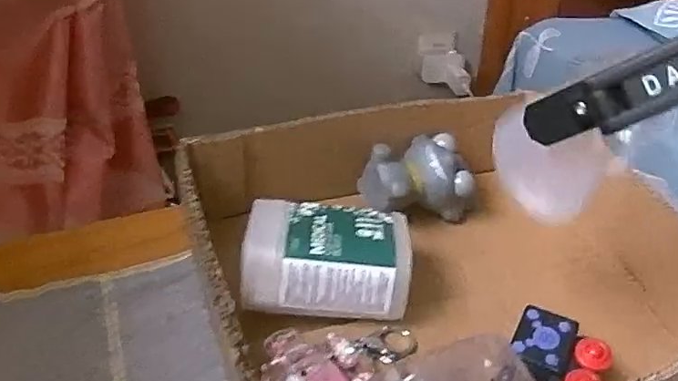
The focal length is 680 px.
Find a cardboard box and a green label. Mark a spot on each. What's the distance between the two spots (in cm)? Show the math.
Cardboard box: pixel (645, 283), depth ≈ 36.8 cm
Green label: pixel (321, 230), depth ≈ 34.6 cm
Offset across the image ≈ 19.9 cm
Depth offset = 36.8 - 34.6 = 2.2 cm
Total distance = √(offset across the image² + depth offset²) = √(19.9² + 2.2²) = 20.0 cm
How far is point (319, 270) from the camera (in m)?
0.330
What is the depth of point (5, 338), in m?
0.360
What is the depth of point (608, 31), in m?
1.069
